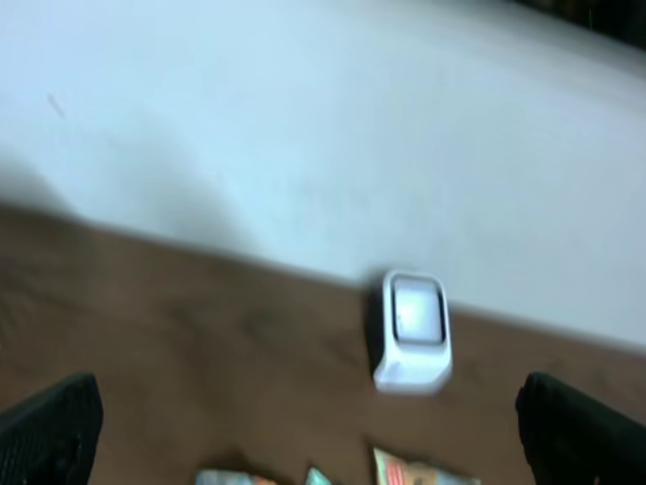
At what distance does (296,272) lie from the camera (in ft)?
2.010

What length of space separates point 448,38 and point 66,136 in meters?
0.404

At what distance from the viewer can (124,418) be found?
0.423 m

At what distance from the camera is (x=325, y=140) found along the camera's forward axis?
1.513 feet

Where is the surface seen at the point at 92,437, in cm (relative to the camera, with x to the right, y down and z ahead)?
(-5.1, 4.3, 9.3)

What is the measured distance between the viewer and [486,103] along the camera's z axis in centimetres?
42.4

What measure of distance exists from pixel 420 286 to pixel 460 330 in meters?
0.143

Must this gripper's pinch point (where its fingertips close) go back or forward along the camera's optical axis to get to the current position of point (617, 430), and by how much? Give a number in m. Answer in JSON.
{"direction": "back", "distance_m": 0.027}

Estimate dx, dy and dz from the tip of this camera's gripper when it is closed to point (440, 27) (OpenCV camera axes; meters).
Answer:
(0.105, -0.218, 0.282)

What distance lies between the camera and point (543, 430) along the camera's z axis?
0.084 meters

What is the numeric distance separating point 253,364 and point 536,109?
0.401m

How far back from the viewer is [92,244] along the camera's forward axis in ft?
1.754

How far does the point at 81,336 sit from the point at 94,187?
0.178 m

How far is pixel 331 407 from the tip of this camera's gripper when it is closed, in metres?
0.437

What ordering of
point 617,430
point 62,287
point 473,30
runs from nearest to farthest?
point 617,430 → point 473,30 → point 62,287

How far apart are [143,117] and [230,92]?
0.101 meters

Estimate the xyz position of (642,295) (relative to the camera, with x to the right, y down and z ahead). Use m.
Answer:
(0.458, 0.076, 0.639)

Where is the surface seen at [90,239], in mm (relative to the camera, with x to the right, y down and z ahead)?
(-293, -4, 538)

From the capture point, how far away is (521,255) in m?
0.582

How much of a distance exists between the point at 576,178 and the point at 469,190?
0.114 meters

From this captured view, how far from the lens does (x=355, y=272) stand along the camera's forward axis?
2.033 feet

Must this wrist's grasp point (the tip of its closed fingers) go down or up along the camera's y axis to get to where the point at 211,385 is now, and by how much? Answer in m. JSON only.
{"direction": "down", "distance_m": 0.123}

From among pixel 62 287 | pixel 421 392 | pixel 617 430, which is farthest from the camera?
pixel 421 392

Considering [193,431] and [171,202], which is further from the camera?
[171,202]

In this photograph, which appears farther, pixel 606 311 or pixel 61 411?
pixel 606 311

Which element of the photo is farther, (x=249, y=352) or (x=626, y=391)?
(x=626, y=391)

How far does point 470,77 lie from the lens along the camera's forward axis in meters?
0.407
